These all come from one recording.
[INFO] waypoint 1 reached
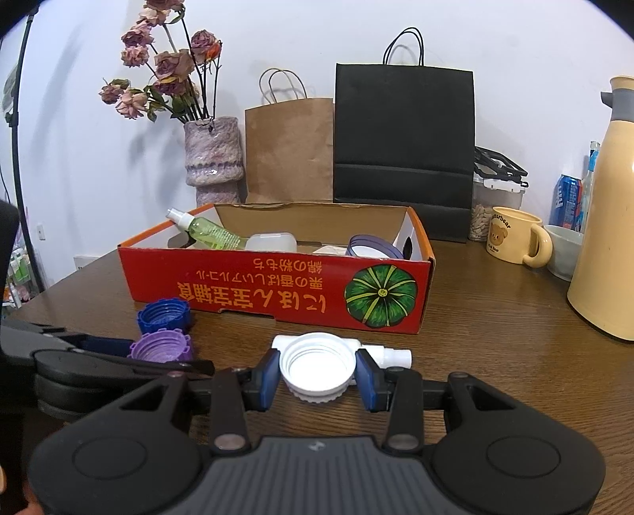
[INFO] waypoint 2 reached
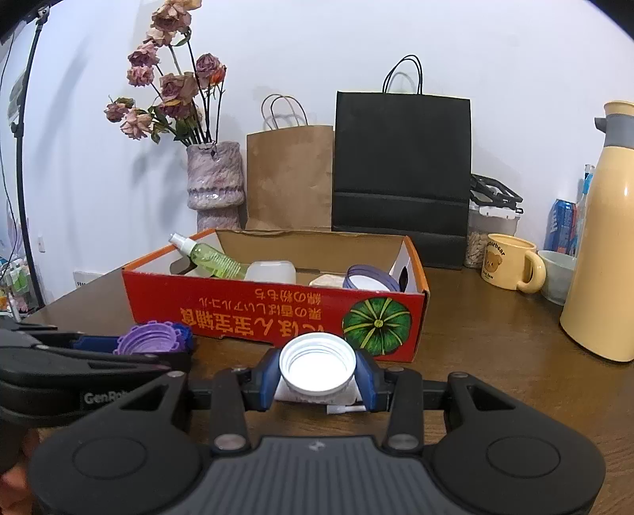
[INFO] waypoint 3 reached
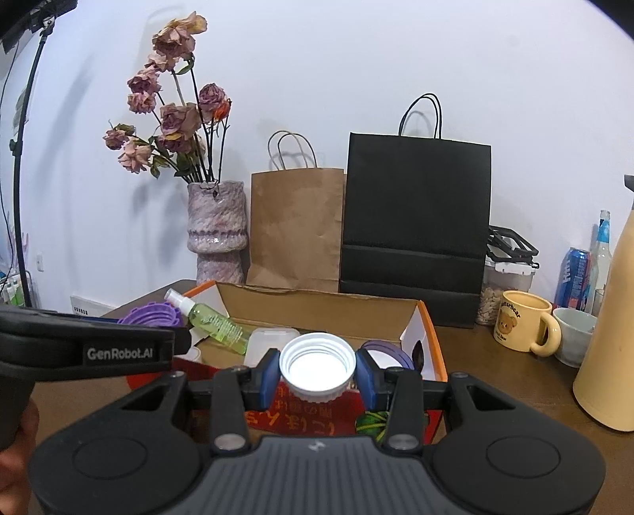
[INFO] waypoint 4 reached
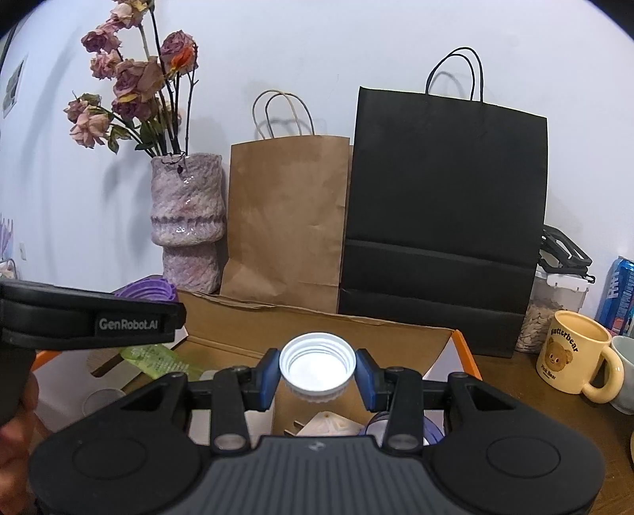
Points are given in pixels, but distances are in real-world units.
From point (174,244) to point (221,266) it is 120mm.
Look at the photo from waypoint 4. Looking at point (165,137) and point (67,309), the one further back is point (165,137).
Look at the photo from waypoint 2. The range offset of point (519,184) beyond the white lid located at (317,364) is 379mm.
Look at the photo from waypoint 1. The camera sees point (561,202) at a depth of 467mm.
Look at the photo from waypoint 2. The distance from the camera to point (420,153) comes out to 468mm.
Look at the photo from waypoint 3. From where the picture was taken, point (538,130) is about 439mm away.
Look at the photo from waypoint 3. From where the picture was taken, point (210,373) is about 231mm away.
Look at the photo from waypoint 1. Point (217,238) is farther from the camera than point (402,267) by 156mm.
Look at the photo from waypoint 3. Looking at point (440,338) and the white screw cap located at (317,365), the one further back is point (440,338).
